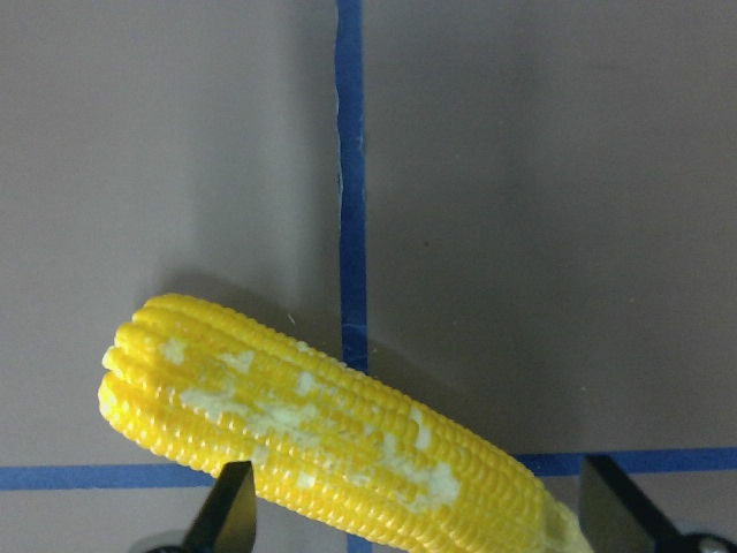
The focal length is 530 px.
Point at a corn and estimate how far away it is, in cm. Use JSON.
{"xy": [209, 388], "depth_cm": 16.3}
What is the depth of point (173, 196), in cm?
20.1
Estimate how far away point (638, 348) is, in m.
0.211
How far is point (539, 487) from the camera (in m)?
0.189
